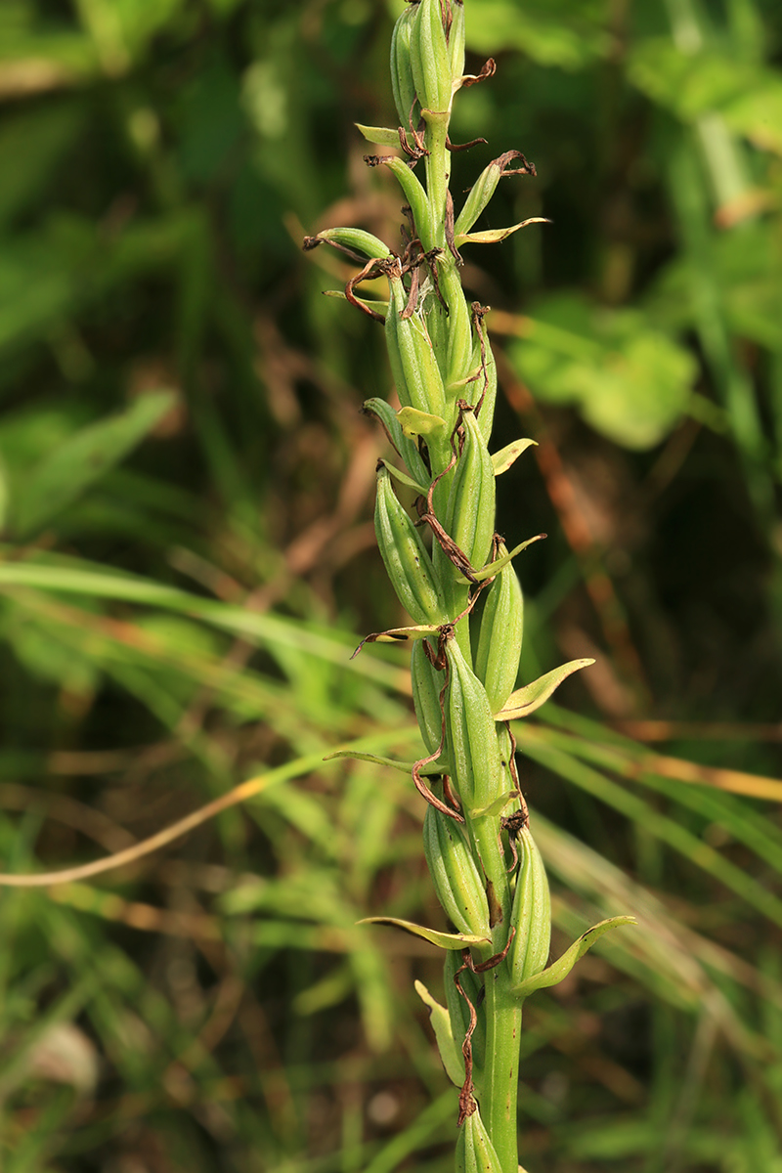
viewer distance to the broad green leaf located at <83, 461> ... 26.9 centimetres
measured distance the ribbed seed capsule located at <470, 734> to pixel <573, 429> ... 22.7 centimetres
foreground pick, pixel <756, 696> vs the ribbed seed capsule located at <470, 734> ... the ribbed seed capsule located at <470, 734>
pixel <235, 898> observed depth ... 32.0 centimetres
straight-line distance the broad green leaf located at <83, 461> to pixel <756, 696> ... 16.7 centimetres
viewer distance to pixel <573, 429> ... 36.1 centimetres
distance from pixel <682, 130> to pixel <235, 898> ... 19.2 centimetres
